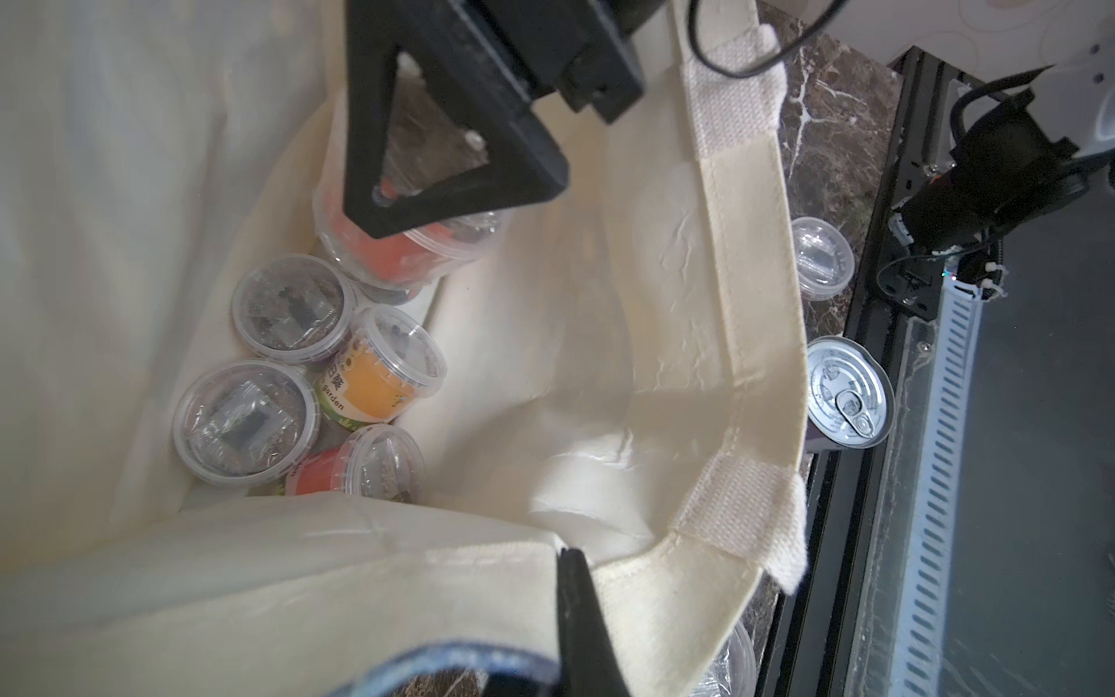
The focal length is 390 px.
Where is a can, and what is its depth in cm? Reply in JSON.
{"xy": [849, 398], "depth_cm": 27.4}
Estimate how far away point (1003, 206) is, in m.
0.339
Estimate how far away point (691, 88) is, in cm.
14.9
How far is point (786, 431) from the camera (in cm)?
14.2
